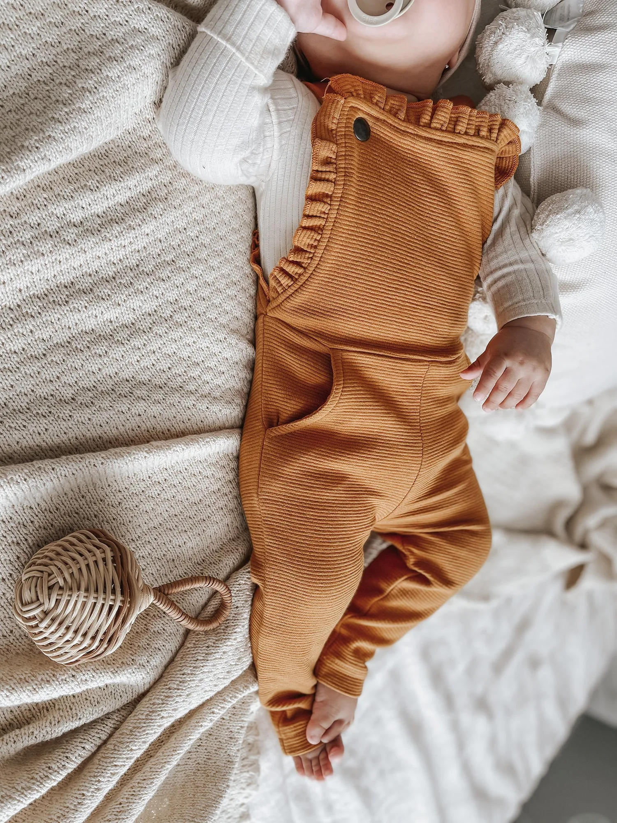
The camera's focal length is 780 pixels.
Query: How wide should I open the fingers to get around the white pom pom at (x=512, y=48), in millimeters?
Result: about 53 mm
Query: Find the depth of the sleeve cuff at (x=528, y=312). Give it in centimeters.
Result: about 53.6 cm
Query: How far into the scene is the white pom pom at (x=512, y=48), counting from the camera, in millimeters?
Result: about 546 mm
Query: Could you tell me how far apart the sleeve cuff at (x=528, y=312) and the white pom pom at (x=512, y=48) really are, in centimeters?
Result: about 18.5 cm
